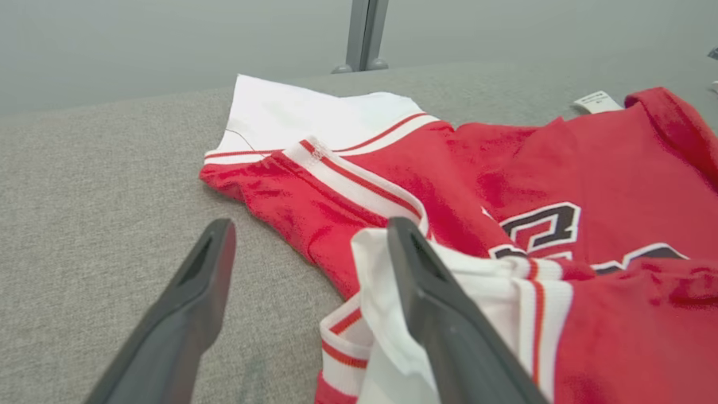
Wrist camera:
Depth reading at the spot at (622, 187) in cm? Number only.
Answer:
24.8
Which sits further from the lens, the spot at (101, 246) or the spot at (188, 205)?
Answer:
spot at (188, 205)
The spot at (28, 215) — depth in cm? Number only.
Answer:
19.1
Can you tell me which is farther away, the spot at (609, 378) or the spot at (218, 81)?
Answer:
spot at (218, 81)
